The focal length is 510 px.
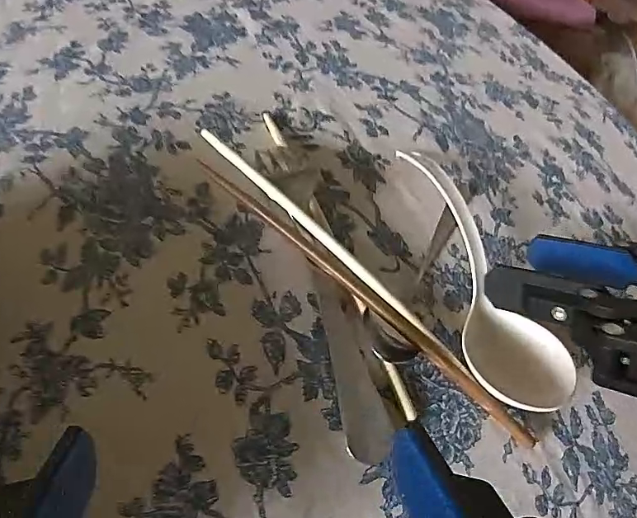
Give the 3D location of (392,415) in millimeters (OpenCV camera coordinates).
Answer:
(31, 63, 199)

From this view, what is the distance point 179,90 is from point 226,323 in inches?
6.78

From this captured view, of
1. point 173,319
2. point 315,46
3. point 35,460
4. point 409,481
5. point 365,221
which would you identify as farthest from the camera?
point 315,46

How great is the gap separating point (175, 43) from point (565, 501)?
0.372 metres

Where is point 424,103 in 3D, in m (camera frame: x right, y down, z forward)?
(0.077, -0.110, 0.344)

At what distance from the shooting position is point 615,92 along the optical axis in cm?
147.2

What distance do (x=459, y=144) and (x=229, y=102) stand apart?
15.0 centimetres

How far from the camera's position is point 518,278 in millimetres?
193

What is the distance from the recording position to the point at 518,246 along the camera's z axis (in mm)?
275

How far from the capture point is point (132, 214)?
0.773 ft

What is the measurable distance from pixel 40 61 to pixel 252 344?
0.268 meters

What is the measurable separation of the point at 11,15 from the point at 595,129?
1.697 ft

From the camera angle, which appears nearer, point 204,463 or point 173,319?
point 204,463

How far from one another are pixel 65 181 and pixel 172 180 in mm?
58

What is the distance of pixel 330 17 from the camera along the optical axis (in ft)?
1.332

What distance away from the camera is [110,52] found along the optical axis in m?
0.324

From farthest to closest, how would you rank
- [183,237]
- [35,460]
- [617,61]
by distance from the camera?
1. [617,61]
2. [183,237]
3. [35,460]

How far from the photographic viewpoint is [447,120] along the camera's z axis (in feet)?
1.107

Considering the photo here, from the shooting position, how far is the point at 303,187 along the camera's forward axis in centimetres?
26.7

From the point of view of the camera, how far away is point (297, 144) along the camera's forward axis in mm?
289

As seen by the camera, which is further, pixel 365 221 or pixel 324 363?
pixel 365 221

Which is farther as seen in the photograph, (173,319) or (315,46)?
(315,46)

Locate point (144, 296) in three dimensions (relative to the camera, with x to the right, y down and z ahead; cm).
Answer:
(-7.5, 1.6, 21.0)
